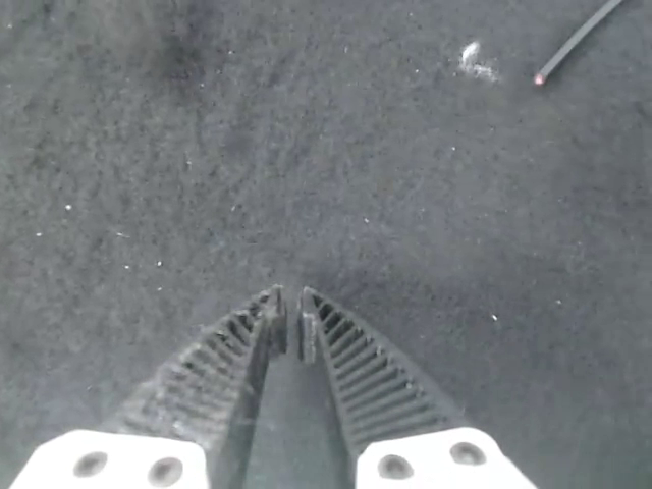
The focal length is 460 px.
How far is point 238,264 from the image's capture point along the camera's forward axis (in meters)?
0.135

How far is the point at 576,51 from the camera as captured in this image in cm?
14.1

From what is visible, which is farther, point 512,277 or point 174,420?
point 512,277

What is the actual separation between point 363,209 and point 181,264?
2.18 inches

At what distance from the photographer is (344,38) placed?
0.452 ft

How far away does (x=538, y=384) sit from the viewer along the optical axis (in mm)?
133

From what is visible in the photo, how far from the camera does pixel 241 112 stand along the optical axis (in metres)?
0.137

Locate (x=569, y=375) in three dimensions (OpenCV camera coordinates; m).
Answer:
(0.072, 0.039, 0.133)

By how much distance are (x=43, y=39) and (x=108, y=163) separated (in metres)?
0.046

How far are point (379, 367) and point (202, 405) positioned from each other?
0.121ft

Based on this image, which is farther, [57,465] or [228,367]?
[228,367]

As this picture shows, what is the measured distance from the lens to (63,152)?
137 mm

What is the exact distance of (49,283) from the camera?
0.441 ft

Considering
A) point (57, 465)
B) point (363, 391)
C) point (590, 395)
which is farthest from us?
point (590, 395)

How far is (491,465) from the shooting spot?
7.3cm

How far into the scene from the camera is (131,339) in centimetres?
13.4

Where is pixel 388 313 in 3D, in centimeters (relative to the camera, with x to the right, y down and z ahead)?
(2.0, 2.2, 13.4)

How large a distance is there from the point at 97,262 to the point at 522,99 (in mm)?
133

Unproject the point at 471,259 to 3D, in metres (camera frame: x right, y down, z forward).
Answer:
(0.044, 0.006, 0.135)

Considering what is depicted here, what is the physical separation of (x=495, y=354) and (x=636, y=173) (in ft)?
0.220

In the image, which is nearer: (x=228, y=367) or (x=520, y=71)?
(x=228, y=367)

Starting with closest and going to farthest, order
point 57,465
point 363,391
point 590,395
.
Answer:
point 57,465 → point 363,391 → point 590,395

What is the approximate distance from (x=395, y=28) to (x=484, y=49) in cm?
2.7
